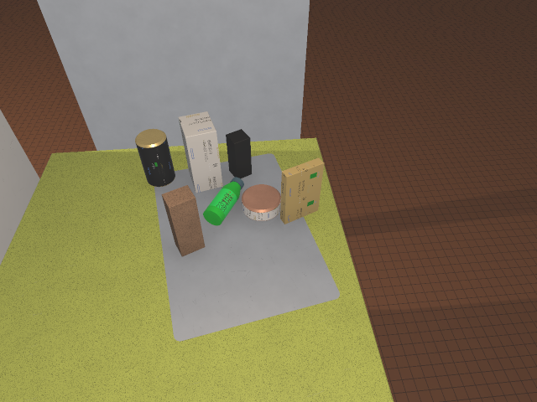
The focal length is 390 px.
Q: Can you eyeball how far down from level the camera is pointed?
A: 46 degrees
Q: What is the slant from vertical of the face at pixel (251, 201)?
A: 89 degrees
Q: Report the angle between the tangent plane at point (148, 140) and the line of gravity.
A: 90 degrees
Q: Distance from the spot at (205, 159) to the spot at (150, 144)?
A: 11.9 centimetres
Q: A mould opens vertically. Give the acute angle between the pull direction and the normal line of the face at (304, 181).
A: 90 degrees
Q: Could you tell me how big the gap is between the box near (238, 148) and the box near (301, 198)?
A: 15.5 centimetres
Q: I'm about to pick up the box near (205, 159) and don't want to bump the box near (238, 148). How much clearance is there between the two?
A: 2.8 centimetres
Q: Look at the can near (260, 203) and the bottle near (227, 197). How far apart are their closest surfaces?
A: 0.9 centimetres
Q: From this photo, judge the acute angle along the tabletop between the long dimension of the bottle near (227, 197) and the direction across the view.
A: 66 degrees
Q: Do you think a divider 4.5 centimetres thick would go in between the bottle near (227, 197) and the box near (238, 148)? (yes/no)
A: no
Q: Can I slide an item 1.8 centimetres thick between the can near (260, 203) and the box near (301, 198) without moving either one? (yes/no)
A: no
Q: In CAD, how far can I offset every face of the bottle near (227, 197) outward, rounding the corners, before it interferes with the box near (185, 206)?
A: 3.6 centimetres
